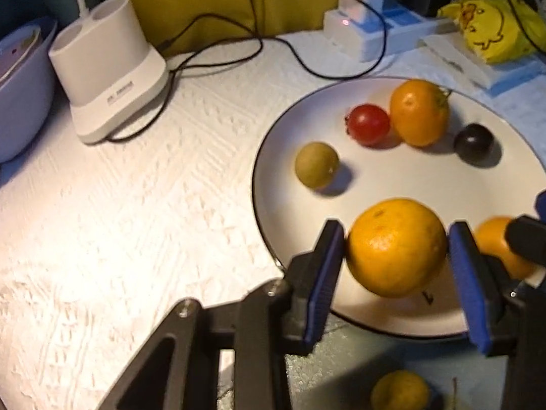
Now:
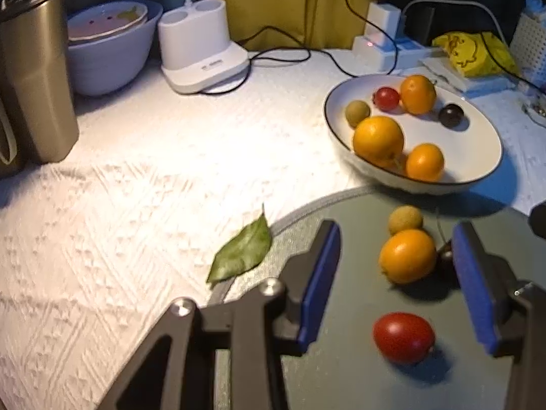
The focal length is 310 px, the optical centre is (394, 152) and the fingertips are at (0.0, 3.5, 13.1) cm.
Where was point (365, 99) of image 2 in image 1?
[330, 135]
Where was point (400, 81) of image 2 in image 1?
[390, 91]
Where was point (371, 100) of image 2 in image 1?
[341, 132]
